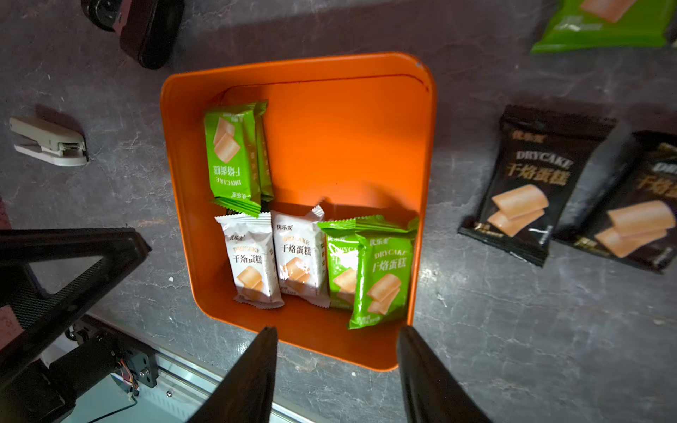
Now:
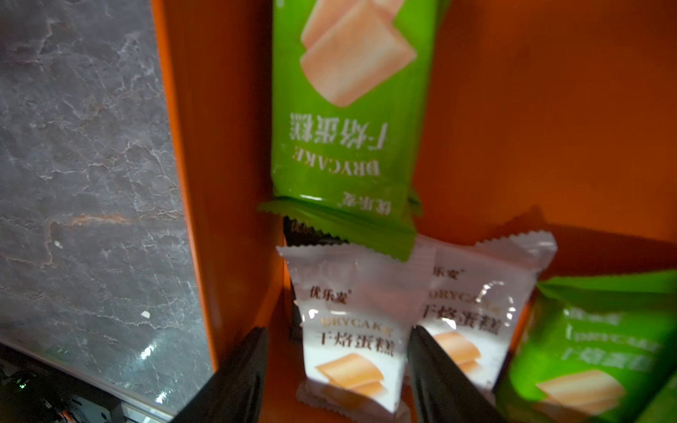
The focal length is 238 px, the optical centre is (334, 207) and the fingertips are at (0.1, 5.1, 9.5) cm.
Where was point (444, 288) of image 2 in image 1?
[289, 235]
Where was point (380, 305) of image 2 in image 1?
[255, 239]
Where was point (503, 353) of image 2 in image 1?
[316, 265]
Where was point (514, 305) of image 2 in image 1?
[313, 239]
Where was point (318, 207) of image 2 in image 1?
[227, 199]
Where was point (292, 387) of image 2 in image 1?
[233, 295]
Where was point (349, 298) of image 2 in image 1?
[244, 238]
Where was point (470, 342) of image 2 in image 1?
[303, 262]
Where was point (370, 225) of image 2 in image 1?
[244, 204]
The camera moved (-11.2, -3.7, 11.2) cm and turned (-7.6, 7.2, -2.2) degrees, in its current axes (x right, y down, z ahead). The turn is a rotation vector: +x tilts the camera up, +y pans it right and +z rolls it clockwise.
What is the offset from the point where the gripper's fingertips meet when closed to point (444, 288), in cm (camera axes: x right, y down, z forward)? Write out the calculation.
Match in image 1: (289, 235)
Lens distortion: small
Corrected for the turn = (289, 235) rotated by (7.6, -7.2, 2.2) degrees = (257, 201)
Parallax in x = 257 - 444 = -187 px
Pixels from centre = 257 - 334 = -77 px
Depth = (focal length · move right - pixels from centre · move ahead) / parallax = (238 · (-11.2) - (-77) · 11.2) / (-187) = (-2665.6 - (-862.4)) / (-187) = -1803.2 / (-187) = 9.6 cm
Right of the camera ≈ 4.5 cm
Down from the camera ≈ 3.1 cm
Offset = (right, down, depth) - fingertips = (4.5, 3.1, 9.6) - (0.1, 5.1, 9.5) = (4.4, -2.0, 0.1) cm
Between the fingers? maybe
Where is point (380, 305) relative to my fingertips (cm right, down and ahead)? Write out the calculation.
Match in image 1: (255, 239)
Lens distortion: small
Corrected for the turn = (255, 239) rotated by (7.6, -7.2, 2.2) degrees = (220, 204)
Parallax in x = 220 - 380 = -160 px
Pixels from centre = 220 - 334 = -114 px
Depth = (focal length · move right - pixels from centre · move ahead) / parallax = (238 · (-11.2) - (-114) · 11.2) / (-160) = (-2665.6 - (-1276.8)) / (-160) = -1388.8 / (-160) = 8.7 cm
Right of the camera ≈ 1.7 cm
Down from the camera ≈ 3.3 cm
Offset = (right, down, depth) - fingertips = (1.7, 3.3, 8.7) - (0.1, 5.1, 9.5) = (1.6, -1.8, -0.8) cm
Between the fingers? no
